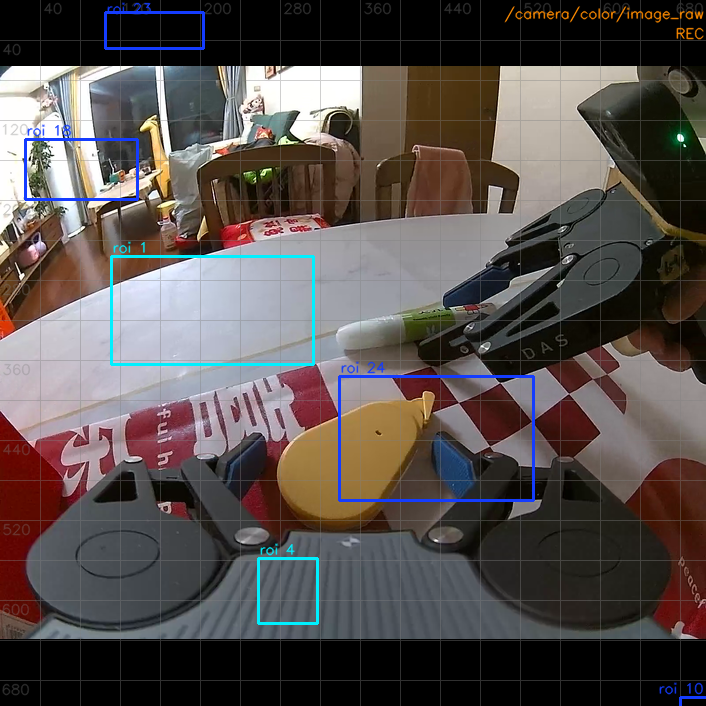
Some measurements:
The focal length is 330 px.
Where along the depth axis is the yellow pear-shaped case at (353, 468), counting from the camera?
13.5cm
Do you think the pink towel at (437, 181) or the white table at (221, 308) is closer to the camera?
the white table
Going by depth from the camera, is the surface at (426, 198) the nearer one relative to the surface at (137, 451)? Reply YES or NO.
NO
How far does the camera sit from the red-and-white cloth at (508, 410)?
17.3cm
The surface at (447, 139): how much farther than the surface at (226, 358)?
152.4cm
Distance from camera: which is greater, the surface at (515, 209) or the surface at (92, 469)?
the surface at (515, 209)
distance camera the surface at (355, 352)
20.9cm
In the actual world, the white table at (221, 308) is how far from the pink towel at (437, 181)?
70.7cm
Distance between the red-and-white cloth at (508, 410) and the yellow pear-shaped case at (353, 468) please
9.8cm
